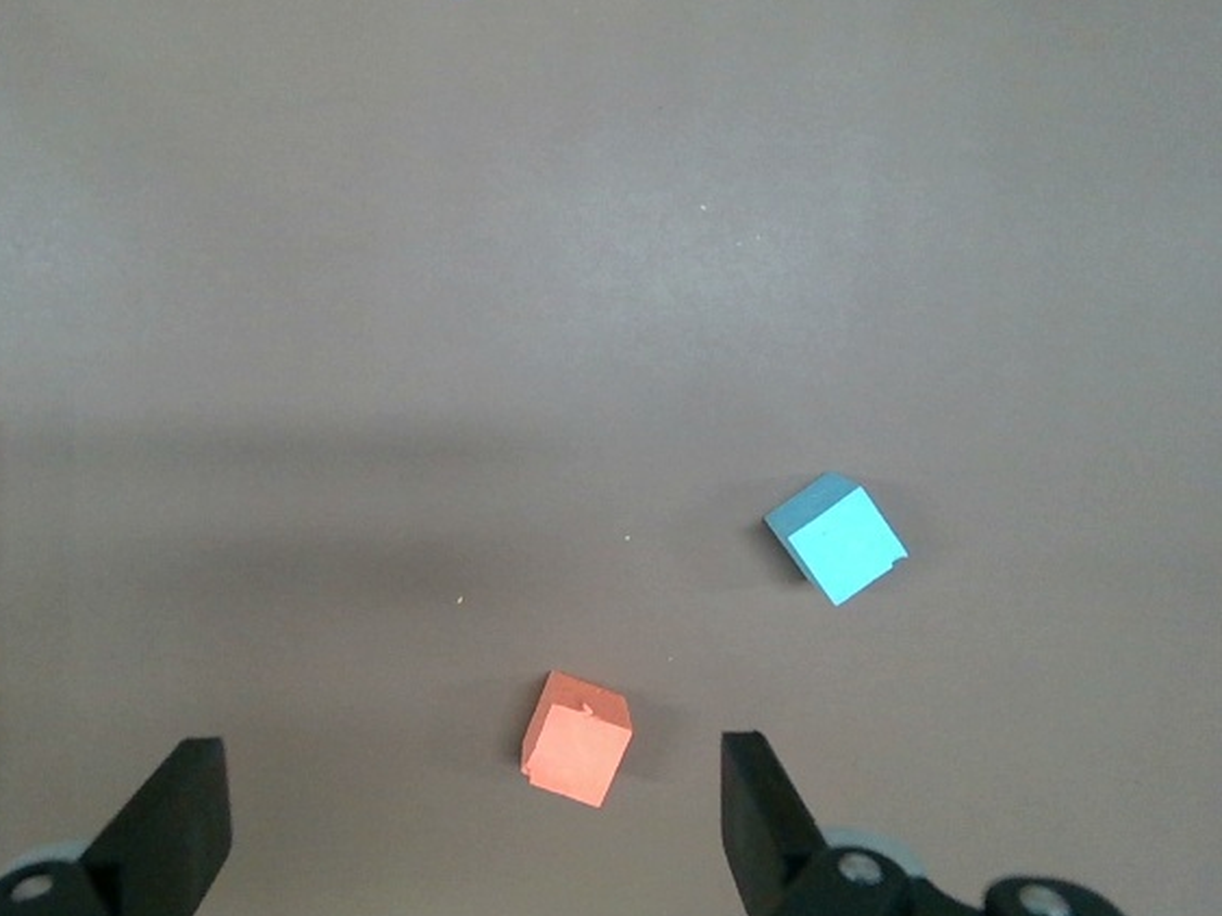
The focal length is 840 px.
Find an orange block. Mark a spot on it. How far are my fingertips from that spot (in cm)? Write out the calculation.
Where the fingertips would meet: pixel (477, 745), depth ≈ 16.4 cm
Orange block: pixel (578, 734), depth ≈ 57.2 cm
Ahead = object depth - fingertip depth = 57.2 - 16.4 = 40.8 cm
Right of the fingertips ≈ 4.2 cm
Down from the fingertips ≈ 14.1 cm
Straight-line distance = √(ahead² + right² + down²) = √(40.8² + 4.2² + 14.1²) = 43.4 cm
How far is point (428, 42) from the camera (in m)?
0.567
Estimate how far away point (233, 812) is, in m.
0.647
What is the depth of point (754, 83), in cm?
56.8
